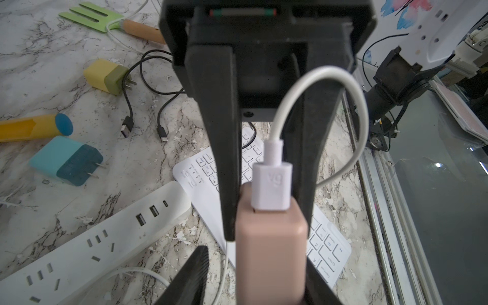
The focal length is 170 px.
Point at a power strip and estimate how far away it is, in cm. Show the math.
Location: (48, 282)
Opposite edges: (83, 232), (107, 272)
Apparent size = sqrt((107 - 83)^2 + (272 - 232)^2) = 47 px
Actual size ≈ 4.3 cm
Depth = focal length * actual size / apparent size = 170 * 4.3 / 47 = 15.6 cm
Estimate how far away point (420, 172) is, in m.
0.38
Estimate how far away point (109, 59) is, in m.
0.30
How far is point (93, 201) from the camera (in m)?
0.20
